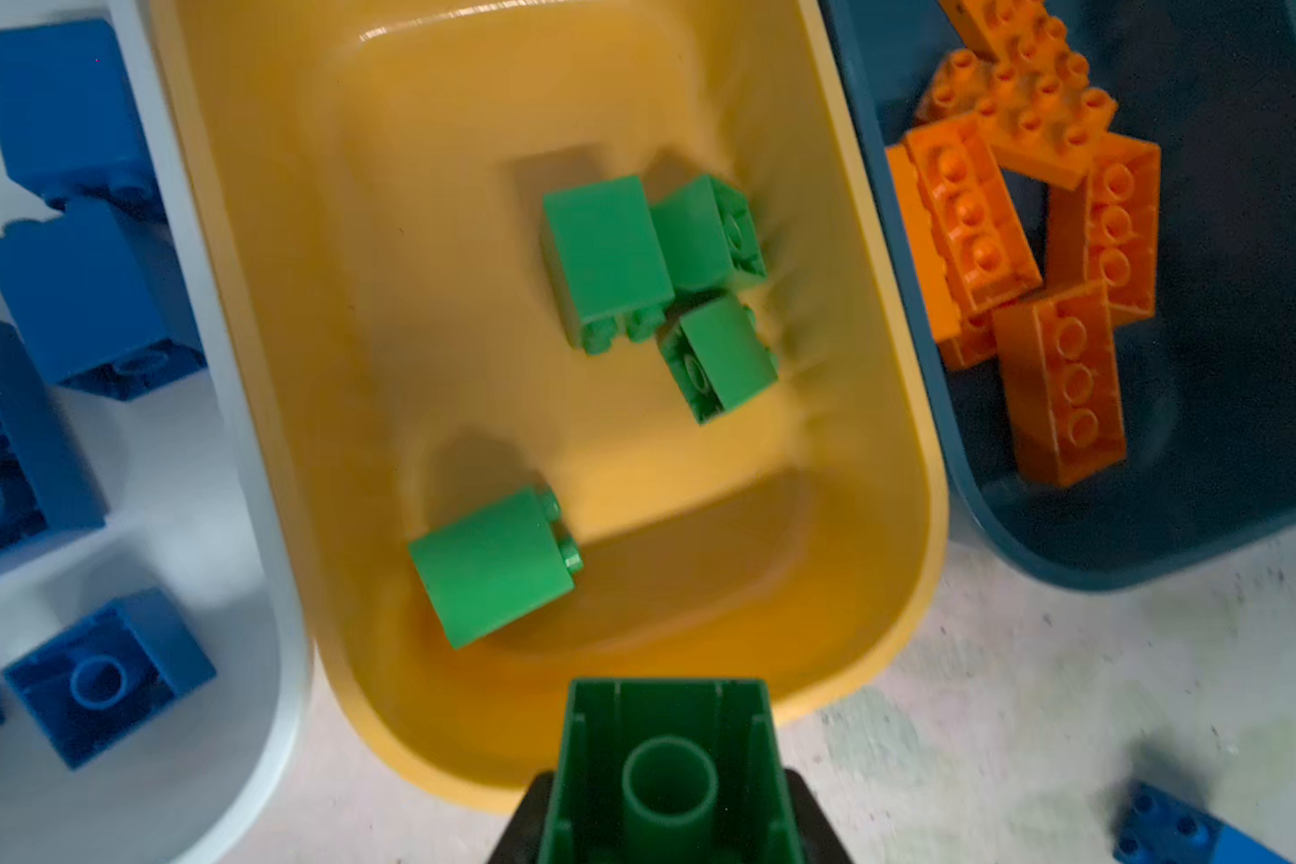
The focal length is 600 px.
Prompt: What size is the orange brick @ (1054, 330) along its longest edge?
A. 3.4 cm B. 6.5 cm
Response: B

